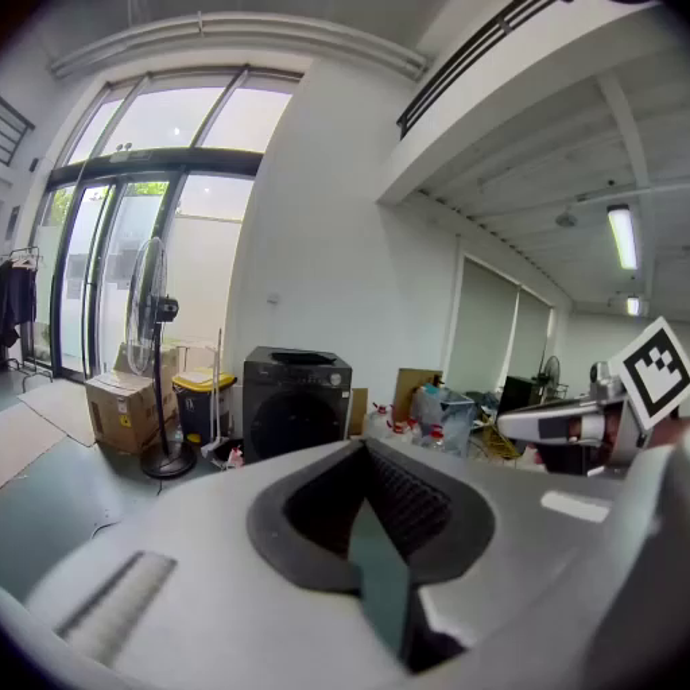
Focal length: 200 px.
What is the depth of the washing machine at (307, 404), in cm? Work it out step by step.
True size: about 59.2 cm
Opposite edges: (243, 404), (349, 404)
Apparent size = 349 - 243 = 106 px
Depth = focal length * true size / apparent size = 200 * 59.2 / 106 = 111.7 cm
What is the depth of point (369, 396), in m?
2.04
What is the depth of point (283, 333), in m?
1.70
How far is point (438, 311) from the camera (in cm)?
222.7
